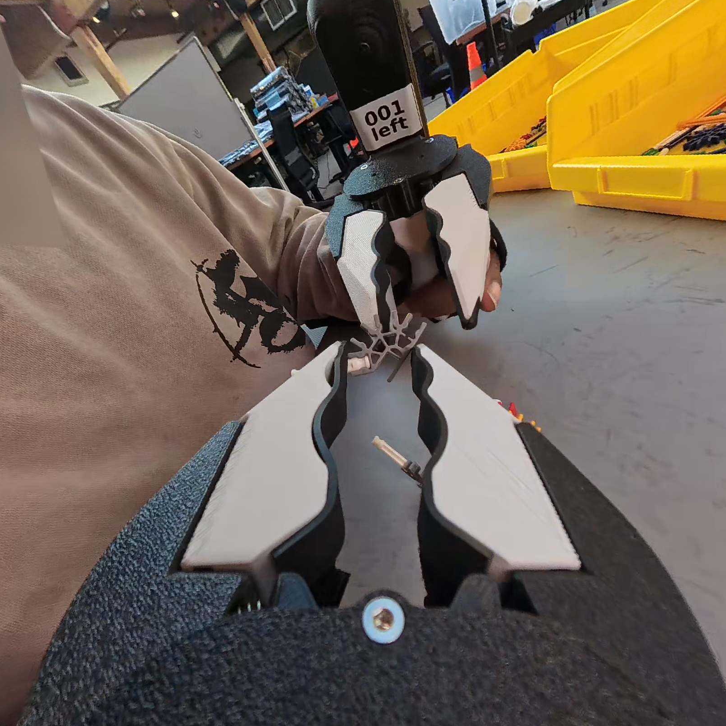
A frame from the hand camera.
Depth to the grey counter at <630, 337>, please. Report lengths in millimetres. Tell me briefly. From where the picture was taken, the grey counter at <630, 337> is about 230 millimetres away.
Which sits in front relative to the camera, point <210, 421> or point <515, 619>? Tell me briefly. Of point <515, 619> and point <210, 421>, the one nearer the lens is point <515, 619>.
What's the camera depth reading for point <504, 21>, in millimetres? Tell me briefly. Looking through the camera, point <504, 21> is about 2082 millimetres away.
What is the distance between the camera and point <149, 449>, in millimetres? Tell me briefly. The z-distance from the camera to point <149, 449> is 259 millimetres.
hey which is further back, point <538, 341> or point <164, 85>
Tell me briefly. Seen from the camera, of point <538, 341> and point <164, 85> the further one is point <164, 85>.
